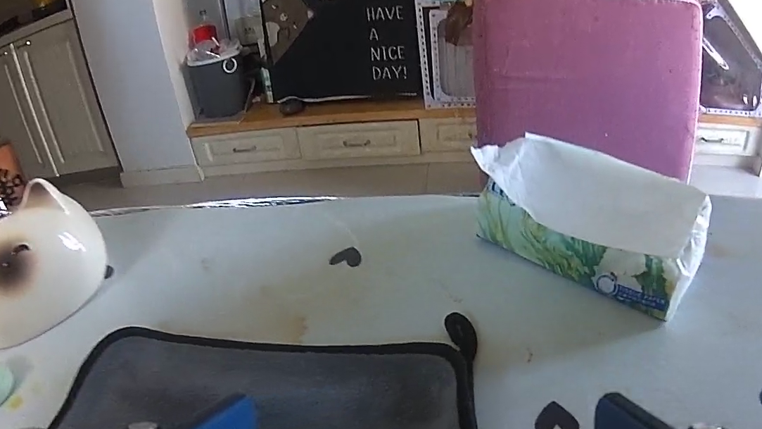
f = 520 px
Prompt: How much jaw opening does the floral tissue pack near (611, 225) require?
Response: 9.8cm.

